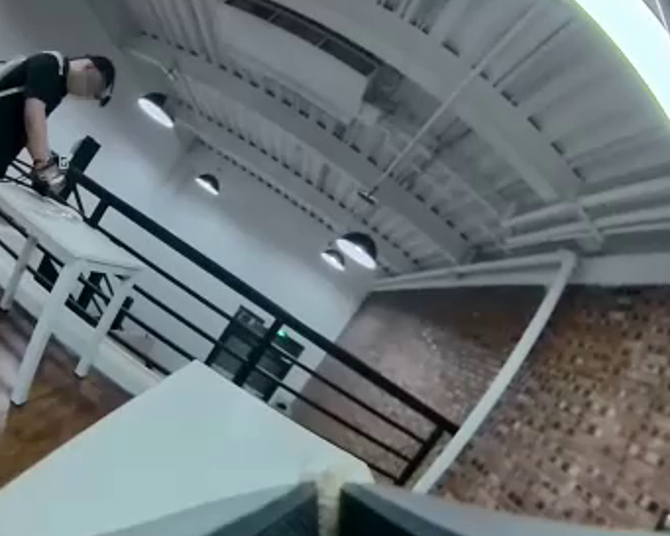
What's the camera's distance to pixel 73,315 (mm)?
1621 mm

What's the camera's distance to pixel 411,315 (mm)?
4016 mm

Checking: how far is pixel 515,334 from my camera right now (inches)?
83.2 in

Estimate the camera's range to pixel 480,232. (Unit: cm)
334.4 cm

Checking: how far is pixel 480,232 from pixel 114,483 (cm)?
372.9 cm

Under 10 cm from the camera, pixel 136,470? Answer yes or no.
no

